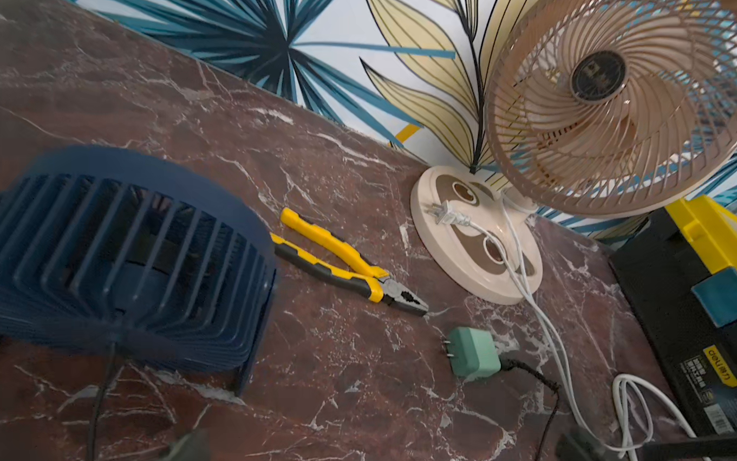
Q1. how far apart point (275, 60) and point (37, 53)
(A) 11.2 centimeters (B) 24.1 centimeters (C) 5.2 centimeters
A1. (B) 24.1 centimeters

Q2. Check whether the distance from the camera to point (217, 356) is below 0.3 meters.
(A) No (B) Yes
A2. (B) Yes

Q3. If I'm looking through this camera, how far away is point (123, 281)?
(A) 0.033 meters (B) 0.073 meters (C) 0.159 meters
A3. (C) 0.159 meters

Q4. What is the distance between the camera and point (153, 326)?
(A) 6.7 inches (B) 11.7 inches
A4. (A) 6.7 inches

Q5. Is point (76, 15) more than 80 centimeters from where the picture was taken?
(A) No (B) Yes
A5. (A) No

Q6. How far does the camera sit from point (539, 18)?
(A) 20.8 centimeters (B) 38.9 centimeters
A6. (B) 38.9 centimeters

